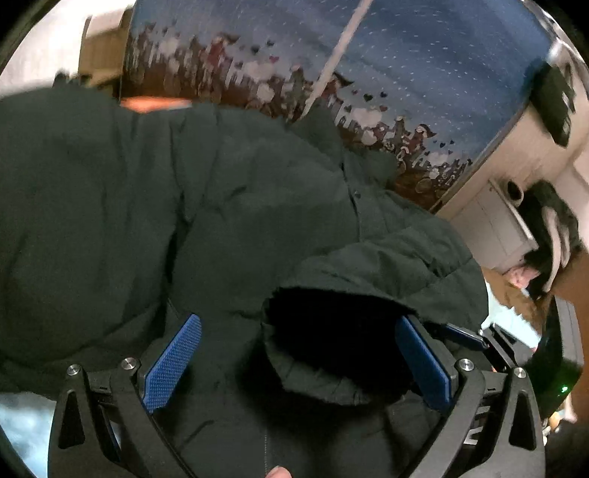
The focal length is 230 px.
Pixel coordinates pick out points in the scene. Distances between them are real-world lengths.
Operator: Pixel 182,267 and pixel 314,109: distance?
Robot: about 11.6 in
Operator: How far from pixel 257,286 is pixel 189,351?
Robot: about 3.8 in
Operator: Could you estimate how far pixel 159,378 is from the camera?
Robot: about 2.4 in
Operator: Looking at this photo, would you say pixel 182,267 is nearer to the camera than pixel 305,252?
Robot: yep
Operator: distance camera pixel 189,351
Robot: about 3.6 in
